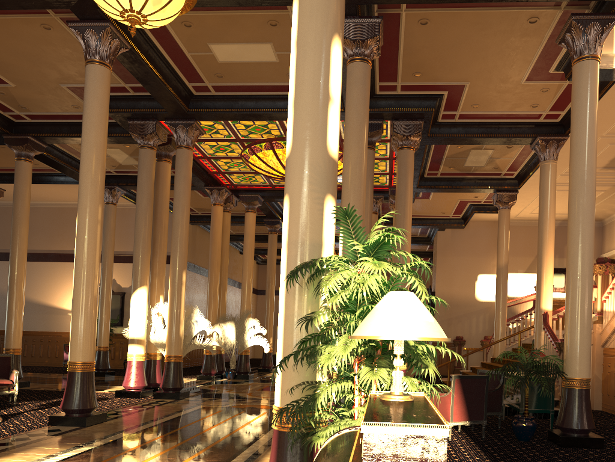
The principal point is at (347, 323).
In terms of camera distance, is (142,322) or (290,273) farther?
(142,322)

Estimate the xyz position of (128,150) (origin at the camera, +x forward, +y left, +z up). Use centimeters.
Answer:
(1385, 591, 461)

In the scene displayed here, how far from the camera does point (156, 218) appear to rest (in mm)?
12005

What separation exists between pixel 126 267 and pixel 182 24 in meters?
13.3

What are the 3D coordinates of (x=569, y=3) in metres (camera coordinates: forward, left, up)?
(7.40, -3.07, 4.54)

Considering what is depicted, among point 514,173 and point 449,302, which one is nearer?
point 514,173

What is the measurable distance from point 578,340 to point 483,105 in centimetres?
588

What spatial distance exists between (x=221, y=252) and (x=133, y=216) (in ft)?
18.1

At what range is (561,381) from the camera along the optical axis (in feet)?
32.2

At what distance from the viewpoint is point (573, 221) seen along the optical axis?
7256 mm

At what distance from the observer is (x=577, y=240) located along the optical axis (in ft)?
23.7

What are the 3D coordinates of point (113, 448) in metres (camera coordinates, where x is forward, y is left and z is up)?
(6.16, 2.76, -1.46)

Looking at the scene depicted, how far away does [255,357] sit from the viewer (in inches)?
1306

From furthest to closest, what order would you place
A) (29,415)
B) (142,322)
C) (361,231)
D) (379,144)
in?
(379,144) → (142,322) → (29,415) → (361,231)

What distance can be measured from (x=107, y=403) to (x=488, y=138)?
380 inches

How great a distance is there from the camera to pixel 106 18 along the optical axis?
758cm

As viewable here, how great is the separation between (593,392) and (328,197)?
32.2 ft

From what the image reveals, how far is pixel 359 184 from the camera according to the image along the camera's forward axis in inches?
293

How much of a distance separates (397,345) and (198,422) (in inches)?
263

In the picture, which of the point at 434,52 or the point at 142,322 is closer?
the point at 434,52

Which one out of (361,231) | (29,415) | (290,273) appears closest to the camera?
(361,231)

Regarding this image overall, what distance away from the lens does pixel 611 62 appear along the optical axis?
8.92 meters

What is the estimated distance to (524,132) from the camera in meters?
11.5
